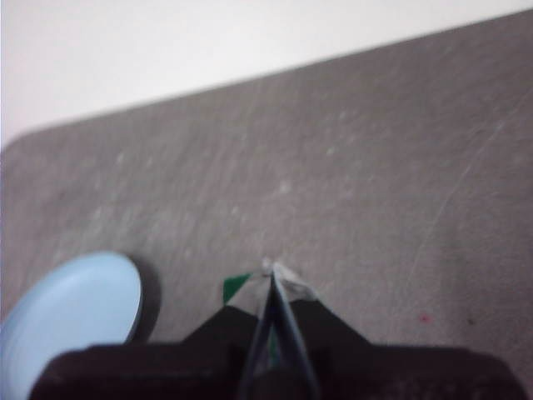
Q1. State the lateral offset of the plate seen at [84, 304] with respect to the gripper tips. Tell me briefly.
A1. 0.234 m to the left, approximately.

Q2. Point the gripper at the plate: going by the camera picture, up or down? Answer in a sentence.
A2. Go down.

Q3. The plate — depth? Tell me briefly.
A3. About 0.470 m.

